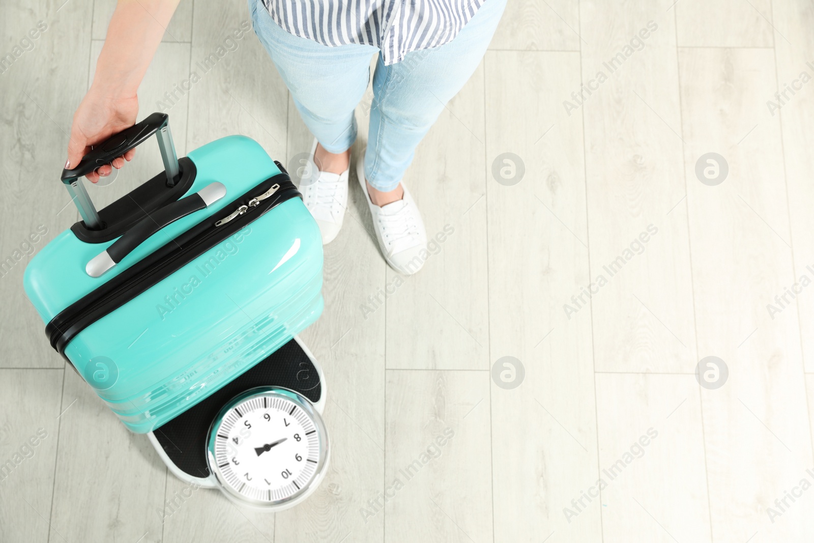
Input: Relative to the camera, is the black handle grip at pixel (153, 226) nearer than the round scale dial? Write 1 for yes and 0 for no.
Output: 1
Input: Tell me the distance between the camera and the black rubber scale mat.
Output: 130cm
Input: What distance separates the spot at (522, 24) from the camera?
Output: 156cm
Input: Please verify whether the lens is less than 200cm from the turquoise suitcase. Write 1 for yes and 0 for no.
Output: 1
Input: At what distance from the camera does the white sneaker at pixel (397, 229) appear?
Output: 142cm
